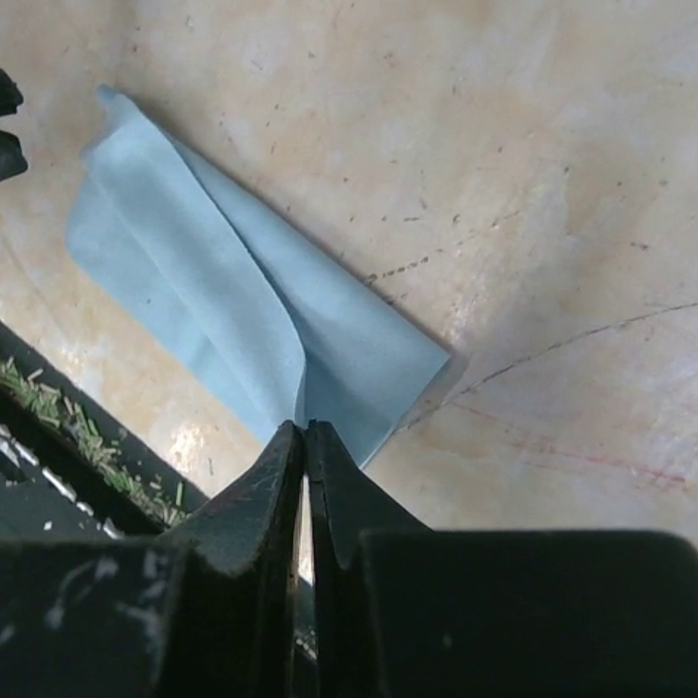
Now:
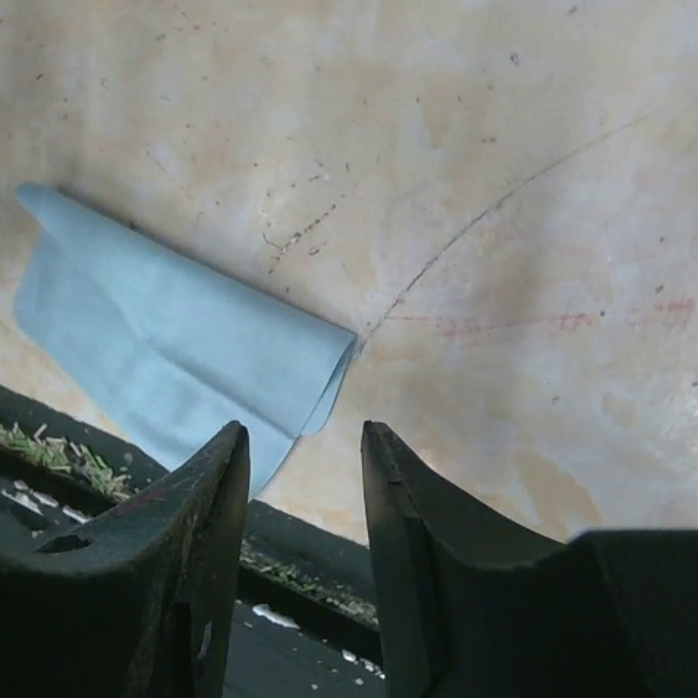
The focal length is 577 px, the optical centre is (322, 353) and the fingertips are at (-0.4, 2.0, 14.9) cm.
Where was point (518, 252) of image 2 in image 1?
[629, 385]
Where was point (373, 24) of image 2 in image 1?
[540, 55]
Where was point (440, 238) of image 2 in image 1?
[542, 337]
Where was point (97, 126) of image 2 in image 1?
[168, 72]
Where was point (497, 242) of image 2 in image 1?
[608, 365]
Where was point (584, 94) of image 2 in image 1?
out of view
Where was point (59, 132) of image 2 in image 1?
[122, 64]
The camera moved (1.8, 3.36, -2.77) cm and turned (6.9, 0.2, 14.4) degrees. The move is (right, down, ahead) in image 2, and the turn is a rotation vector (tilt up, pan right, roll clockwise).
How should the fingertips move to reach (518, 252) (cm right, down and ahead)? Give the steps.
In image 1: (629, 385)
Lens distortion: small
Without the rotation = (629, 385) rotated by (-6.9, -0.2, -14.4) degrees = (635, 377)
Shift in y = 377 − 252 = 125 px
Pixels from centre = 377 − 353 = 24 px
Depth = (focal length × move down − pixels from centre × move ahead) ÷ shift = (577 × 3.36 − 24 × (-2.77)) ÷ 125 = (1938.72 − (-66.48)) ÷ 125 = 2005.2 ÷ 125 = 16.0 cm
Right of the camera = (x − centre x) × depth ÷ focal length = (518 − 322) × 16.0 ÷ 577 = 5.4 cm
Down from the camera = (y − centre y) × depth ÷ focal length = (252 − 353) × 16.0 ÷ 577 = -2.8 cm
From the fingertips = (right, down, depth) − fingertips = (5.4, -2.8, 16.0) − (-0.4, 2.0, 14.9) = (5.8, -4.8, 1.1) cm
Between the fingers? no
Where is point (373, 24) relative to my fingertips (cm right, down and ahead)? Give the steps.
In image 1: (540, 55)
Lens distortion: small
Without the rotation = (540, 55) rotated by (-6.9, -0.2, -14.4) degrees = (458, 97)
Shift in x = 458 − 373 = 85 px
Pixels from centre = 458 − 322 = 136 px
Depth = (focal length × move right − pixels from centre × move ahead) ÷ shift = (577 × 1.8 − 136 × (-2.77)) ÷ 85 = (1038.6 − (-376.72)) ÷ 85 = 1415.32 ÷ 85 = 16.7 cm
Right of the camera ≈ 1.5 cm
Down from the camera ≈ -9.7 cm
From the fingertips = (right, down, depth) − fingertips = (1.5, -9.7, 16.7) − (-0.4, 2.0, 14.9) = (1.9, -11.7, 1.8) cm
Between the fingers? no
